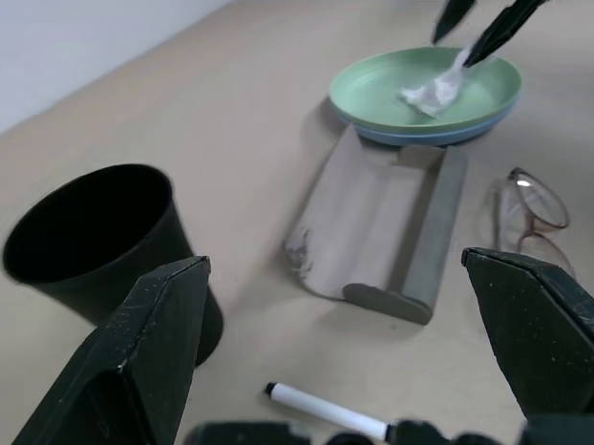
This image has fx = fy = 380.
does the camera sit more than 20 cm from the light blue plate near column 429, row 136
yes
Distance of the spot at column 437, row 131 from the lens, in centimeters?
About 31.1 cm.
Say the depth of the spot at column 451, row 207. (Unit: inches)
Approximately 10.0 in.
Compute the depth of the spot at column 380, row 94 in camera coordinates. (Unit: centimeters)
Approximately 40.7 cm.
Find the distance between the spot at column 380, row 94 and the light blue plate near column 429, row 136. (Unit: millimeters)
~116 mm
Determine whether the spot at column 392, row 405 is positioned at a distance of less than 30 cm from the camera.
yes
